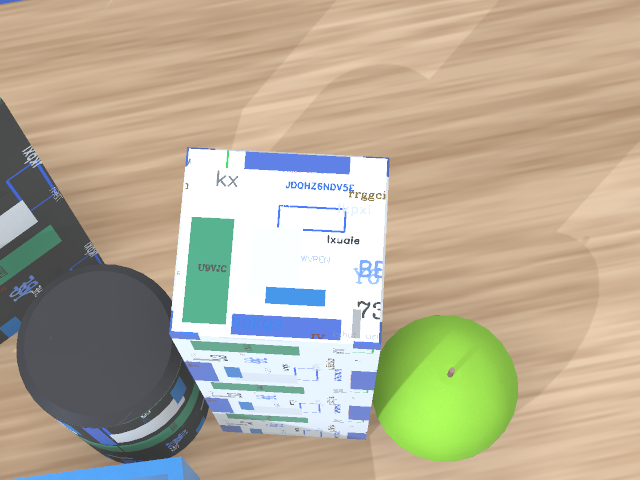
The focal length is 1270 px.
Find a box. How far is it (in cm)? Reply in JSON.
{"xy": [282, 288], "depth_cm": 41.2}
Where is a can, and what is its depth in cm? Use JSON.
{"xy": [110, 364], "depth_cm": 49.4}
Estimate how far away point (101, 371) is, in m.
0.49
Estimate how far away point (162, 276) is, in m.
0.63
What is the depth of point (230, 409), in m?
0.54
